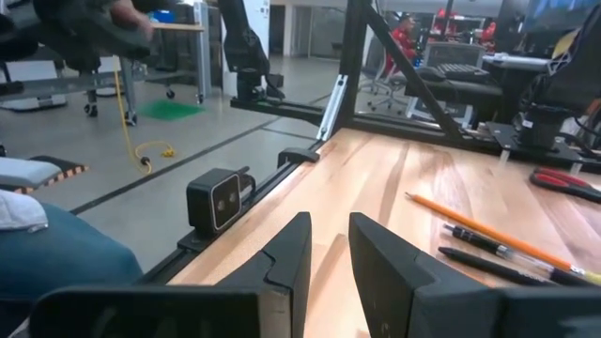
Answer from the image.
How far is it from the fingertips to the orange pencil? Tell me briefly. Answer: The Euclidean distance from the gripper fingertips to the orange pencil is 0.294 m.
